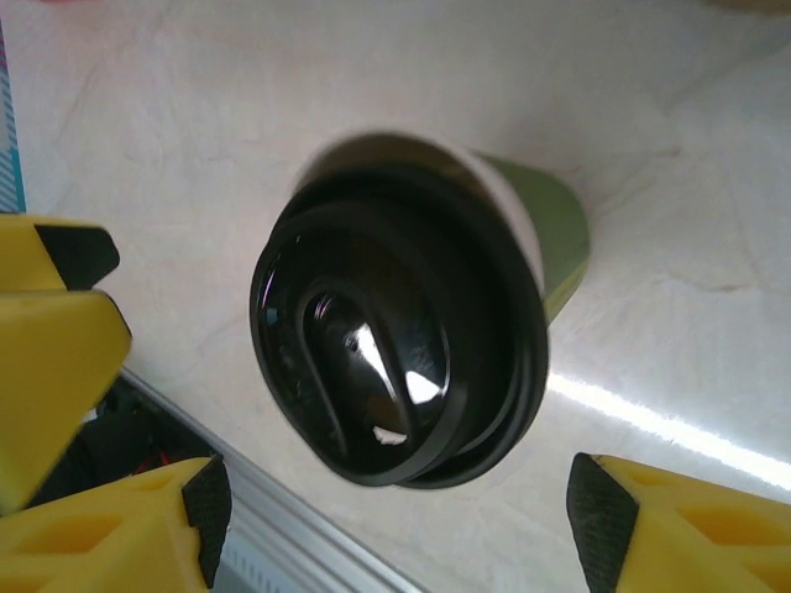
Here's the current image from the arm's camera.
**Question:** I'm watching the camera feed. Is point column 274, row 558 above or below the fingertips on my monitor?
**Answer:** Point column 274, row 558 appears below the fingertips in the picture.

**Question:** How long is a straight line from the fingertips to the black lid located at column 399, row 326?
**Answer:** Estimated at 0.034 meters.

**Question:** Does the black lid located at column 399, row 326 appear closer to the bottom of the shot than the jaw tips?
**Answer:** No.

